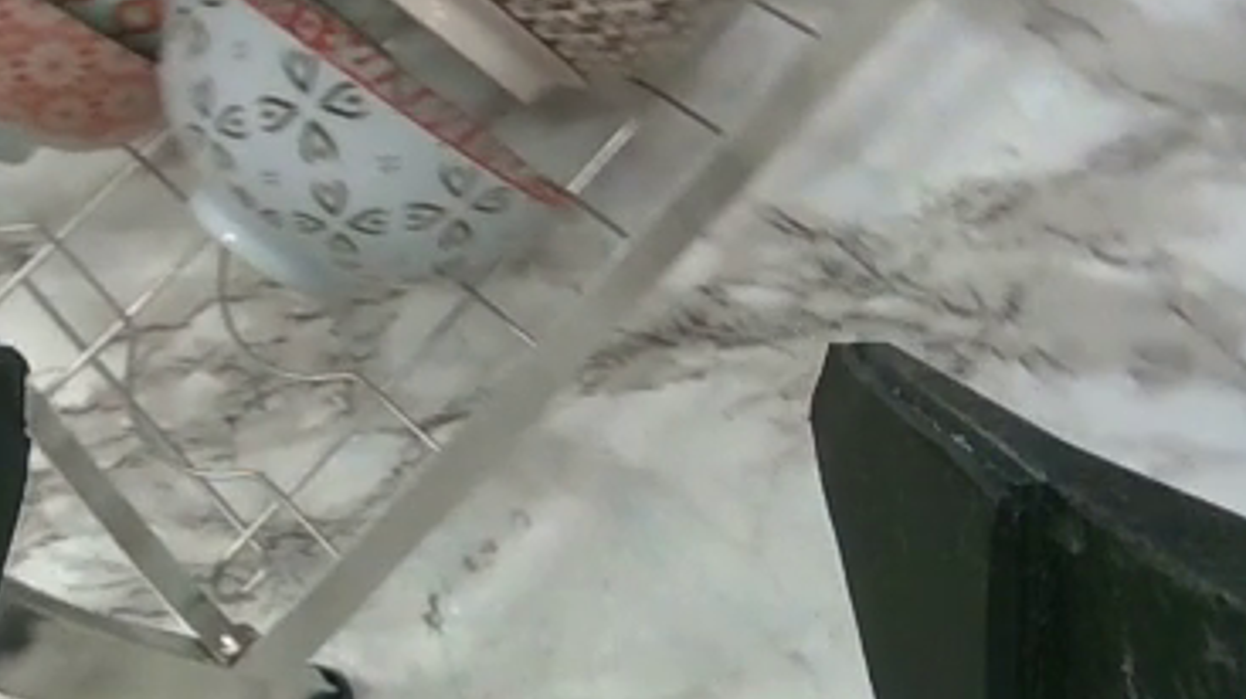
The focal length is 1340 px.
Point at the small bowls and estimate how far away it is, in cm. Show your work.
Pixel: (307, 113)
Opposite edges: (164, 44), (472, 272)
Apparent size = √((472 - 164)² + (272 - 44)²) = 383 px
True size ≈ 9.3 cm
Distance from the camera = focal length × true size / apparent size = 1340 × 9.3 / 383 = 32.5 cm
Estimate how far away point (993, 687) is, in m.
0.10
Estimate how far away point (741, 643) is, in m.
0.35
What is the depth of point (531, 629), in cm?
37.1
